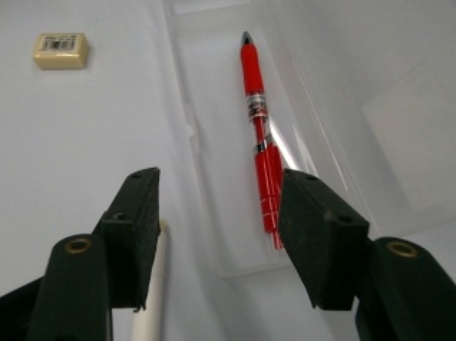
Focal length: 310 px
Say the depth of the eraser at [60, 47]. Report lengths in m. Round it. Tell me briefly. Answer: Relative to the camera, the eraser at [60, 47] sits at a depth of 0.21 metres.
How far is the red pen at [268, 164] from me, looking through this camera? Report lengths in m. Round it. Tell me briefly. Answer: The range from the camera to the red pen at [268, 164] is 0.17 metres.
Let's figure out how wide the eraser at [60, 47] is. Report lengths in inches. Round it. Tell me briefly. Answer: The span of the eraser at [60, 47] from edge to edge is 1 inch.
